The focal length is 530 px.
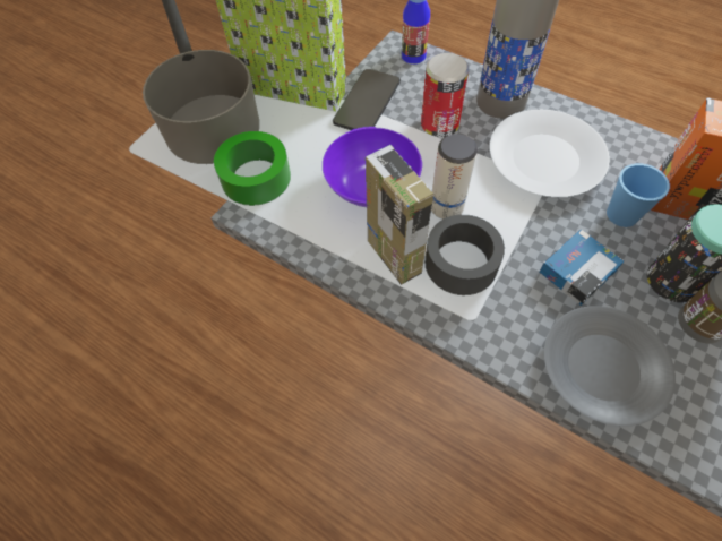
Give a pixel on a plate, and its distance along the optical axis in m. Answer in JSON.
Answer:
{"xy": [549, 153], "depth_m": 0.874}

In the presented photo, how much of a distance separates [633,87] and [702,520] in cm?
158.4

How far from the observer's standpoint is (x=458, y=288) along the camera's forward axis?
2.401 feet

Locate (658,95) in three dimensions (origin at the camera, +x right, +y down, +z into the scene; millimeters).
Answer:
(1169, -688, 2098)

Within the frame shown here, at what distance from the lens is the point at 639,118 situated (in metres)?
2.04

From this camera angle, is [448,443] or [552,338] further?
[448,443]

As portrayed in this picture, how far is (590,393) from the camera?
2.199 ft

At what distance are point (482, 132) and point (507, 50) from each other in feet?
0.46

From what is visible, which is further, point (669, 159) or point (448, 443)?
point (448, 443)

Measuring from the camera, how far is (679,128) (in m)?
2.01

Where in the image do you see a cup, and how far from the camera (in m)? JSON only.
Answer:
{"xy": [641, 185], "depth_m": 0.786}

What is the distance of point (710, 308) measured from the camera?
2.156ft

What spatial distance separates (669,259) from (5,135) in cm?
231.7

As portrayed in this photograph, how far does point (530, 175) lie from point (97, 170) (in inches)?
66.44

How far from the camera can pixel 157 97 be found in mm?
889

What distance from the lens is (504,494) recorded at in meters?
1.37

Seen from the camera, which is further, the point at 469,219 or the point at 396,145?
the point at 396,145

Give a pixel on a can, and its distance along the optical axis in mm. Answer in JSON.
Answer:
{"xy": [444, 94], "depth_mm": 821}

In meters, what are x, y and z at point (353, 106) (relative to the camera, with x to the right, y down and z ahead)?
(-0.013, -0.287, 0.935)

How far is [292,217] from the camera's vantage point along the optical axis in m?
0.82
